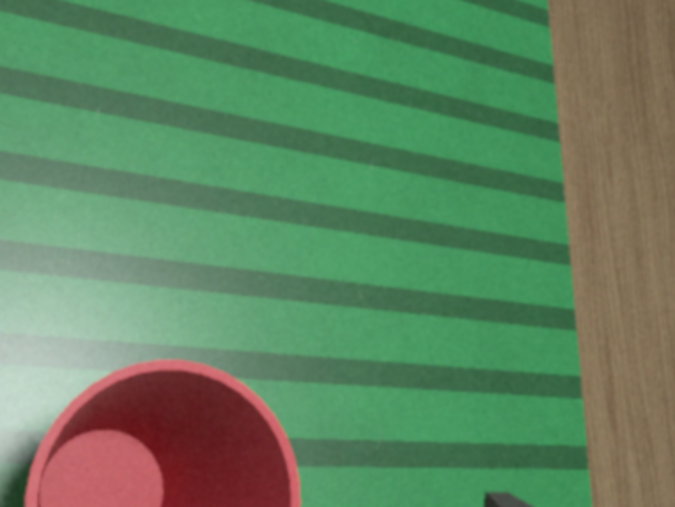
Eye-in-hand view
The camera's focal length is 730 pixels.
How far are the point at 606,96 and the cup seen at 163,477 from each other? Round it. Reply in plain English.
179 cm or so.

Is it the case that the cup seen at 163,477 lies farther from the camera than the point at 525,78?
No

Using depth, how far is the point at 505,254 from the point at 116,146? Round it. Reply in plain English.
Approximately 24 cm.

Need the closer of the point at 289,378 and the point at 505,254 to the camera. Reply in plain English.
Closer: the point at 289,378

